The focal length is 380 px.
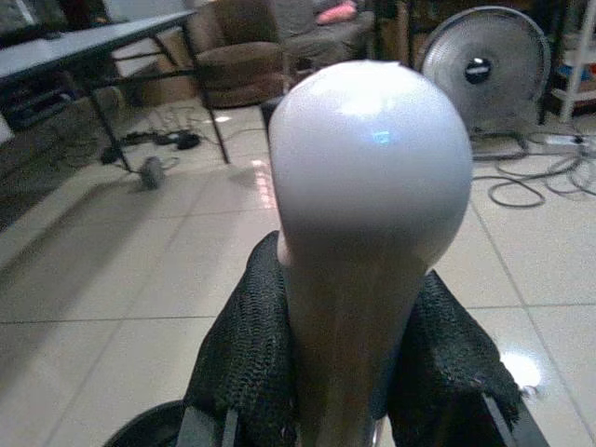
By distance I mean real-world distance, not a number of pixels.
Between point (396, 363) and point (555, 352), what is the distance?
87.3 cm

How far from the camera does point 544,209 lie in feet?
3.48

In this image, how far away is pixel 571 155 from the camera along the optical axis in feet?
4.07

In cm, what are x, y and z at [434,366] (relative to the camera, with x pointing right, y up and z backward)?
(2.1, -2.2, -5.8)

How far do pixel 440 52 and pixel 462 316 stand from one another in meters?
1.42

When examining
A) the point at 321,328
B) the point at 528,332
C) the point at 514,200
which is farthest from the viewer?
the point at 514,200

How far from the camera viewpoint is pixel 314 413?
0.231 feet

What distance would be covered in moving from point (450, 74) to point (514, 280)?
2.444 ft

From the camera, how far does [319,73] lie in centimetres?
6.3

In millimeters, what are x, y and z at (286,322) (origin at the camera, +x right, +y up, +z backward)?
(-2, -16, -61)

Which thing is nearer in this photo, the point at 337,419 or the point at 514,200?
the point at 337,419

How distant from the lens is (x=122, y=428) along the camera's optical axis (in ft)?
1.77

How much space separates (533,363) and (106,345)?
3.167 feet

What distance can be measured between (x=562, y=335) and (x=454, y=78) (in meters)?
0.88

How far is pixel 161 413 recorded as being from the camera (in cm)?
55.5

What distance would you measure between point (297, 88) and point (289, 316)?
37 mm

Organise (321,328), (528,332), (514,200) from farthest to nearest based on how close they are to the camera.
(514,200) → (528,332) → (321,328)

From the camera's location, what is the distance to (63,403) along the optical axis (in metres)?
0.84

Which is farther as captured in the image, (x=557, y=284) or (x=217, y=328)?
(x=557, y=284)

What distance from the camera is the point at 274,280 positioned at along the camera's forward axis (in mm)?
65

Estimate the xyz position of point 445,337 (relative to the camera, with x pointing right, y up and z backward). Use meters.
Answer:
(0.023, -0.018, -0.060)

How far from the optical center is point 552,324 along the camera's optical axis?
79.6 cm

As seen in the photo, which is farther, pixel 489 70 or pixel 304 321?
pixel 489 70
